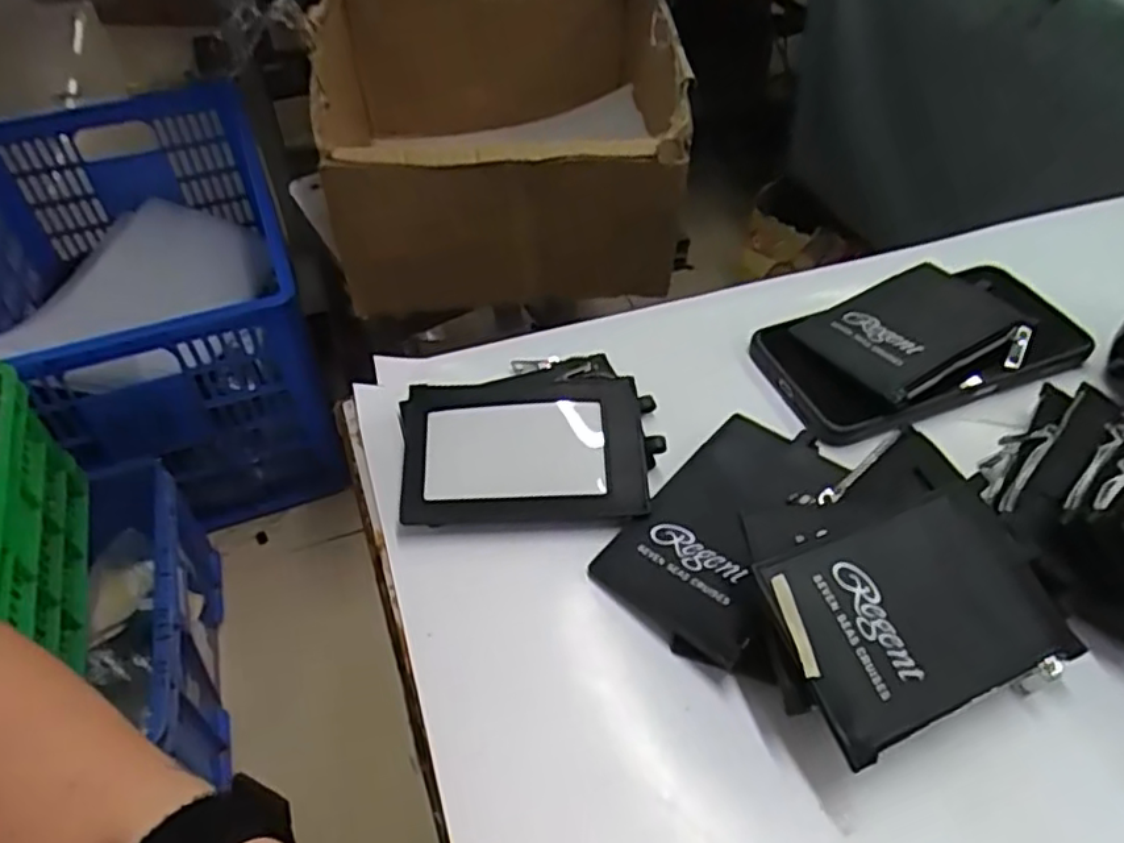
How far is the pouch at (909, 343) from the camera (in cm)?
40.9
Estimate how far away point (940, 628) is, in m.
0.276
